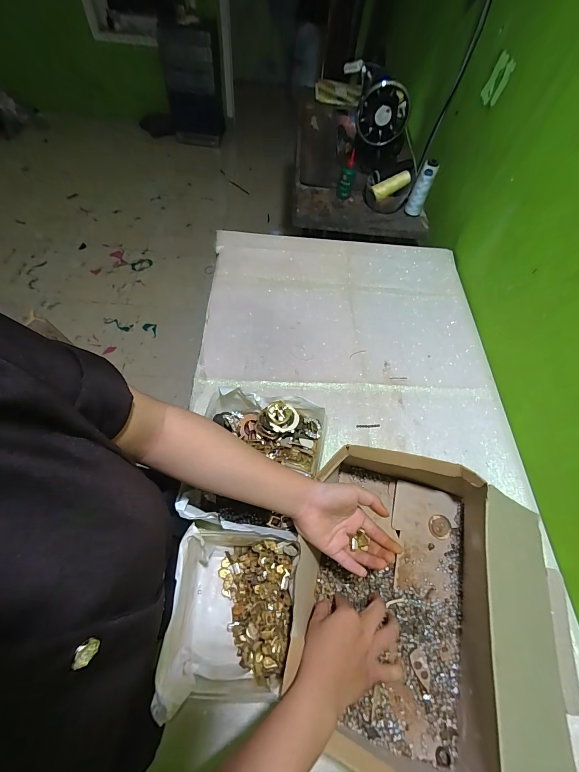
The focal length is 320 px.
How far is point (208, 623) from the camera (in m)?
0.37
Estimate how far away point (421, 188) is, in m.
0.88
